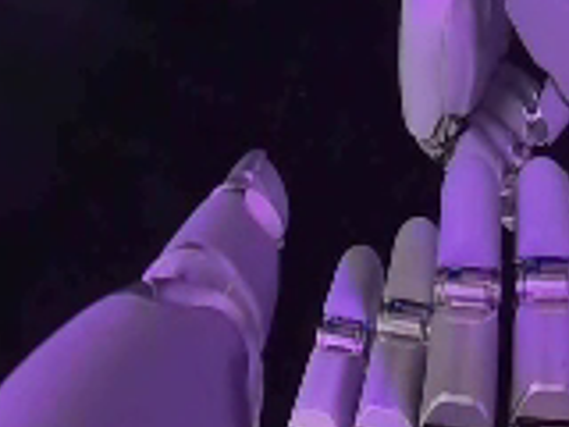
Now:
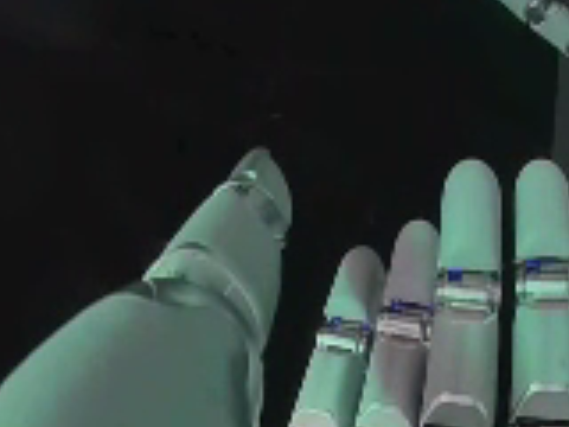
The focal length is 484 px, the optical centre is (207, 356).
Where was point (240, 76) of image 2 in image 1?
[264, 58]
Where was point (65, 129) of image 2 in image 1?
[92, 114]
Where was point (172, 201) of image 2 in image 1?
[201, 181]
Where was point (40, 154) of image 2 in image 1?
[68, 139]
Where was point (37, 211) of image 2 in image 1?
[66, 195]
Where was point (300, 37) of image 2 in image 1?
[323, 18]
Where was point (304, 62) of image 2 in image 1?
[327, 42]
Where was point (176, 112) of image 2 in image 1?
[202, 94]
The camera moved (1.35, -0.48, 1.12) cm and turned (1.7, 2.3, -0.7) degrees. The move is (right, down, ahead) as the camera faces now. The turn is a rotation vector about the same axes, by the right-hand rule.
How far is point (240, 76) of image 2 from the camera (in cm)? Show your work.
In image 1: (264, 58)
Lens distortion: too large to triangulate
Depth by eye ≈ 62.8 cm
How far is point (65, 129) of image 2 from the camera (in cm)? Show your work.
In image 1: (92, 114)
Lens distortion: too large to triangulate
Depth by eye ≈ 66.3 cm
